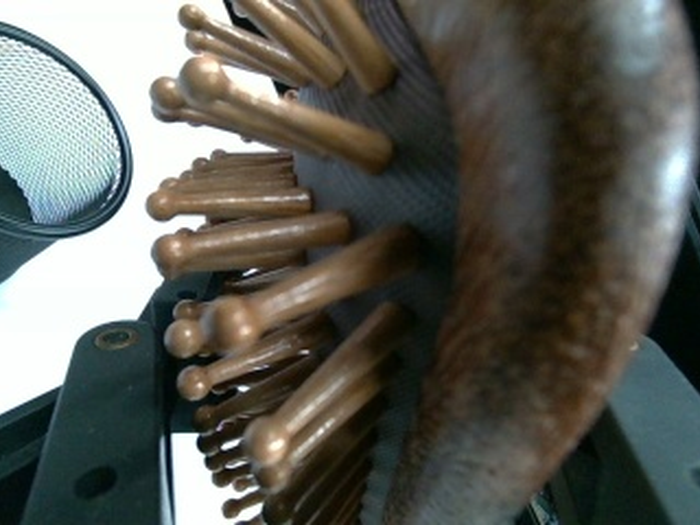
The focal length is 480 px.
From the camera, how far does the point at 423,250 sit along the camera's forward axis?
6.4 cm

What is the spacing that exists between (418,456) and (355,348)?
16 mm

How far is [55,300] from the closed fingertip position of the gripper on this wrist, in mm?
221

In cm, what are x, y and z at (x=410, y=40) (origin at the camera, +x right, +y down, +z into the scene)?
(0.8, -2.8, 6.1)

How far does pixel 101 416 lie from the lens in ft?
0.193

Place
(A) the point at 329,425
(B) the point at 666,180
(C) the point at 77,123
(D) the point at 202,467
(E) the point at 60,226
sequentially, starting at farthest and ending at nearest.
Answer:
(D) the point at 202,467
(C) the point at 77,123
(E) the point at 60,226
(A) the point at 329,425
(B) the point at 666,180

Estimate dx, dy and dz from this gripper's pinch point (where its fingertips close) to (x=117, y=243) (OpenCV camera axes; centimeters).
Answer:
(-15.3, -1.4, 18.8)

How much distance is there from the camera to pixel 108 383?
0.064 meters

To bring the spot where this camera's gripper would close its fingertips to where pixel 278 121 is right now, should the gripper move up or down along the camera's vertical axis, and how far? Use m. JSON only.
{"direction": "up", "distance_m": 0.021}

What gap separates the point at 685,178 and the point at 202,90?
0.051 metres

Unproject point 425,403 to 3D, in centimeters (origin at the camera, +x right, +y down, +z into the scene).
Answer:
(0.9, 1.8, 6.1)

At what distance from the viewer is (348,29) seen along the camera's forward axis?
65 mm

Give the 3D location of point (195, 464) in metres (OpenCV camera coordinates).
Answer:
(-0.101, 0.132, 0.300)

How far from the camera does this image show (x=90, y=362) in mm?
68

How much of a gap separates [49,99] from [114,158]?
0.040m

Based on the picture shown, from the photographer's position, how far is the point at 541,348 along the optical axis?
49mm

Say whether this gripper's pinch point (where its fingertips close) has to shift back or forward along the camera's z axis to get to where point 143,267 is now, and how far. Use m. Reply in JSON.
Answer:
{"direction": "forward", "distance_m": 0.200}

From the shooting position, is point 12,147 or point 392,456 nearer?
point 392,456

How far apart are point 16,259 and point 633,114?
0.748ft

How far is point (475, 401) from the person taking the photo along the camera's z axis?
0.178 ft

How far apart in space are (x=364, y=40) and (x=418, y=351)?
4.3 cm

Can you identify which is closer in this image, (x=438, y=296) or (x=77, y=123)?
(x=438, y=296)

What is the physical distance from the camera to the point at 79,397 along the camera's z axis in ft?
0.201

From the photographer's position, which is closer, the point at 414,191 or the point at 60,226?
the point at 414,191

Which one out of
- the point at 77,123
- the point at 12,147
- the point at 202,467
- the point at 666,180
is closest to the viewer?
the point at 666,180

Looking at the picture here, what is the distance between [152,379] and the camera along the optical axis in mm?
66

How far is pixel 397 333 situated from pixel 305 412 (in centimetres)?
1.6
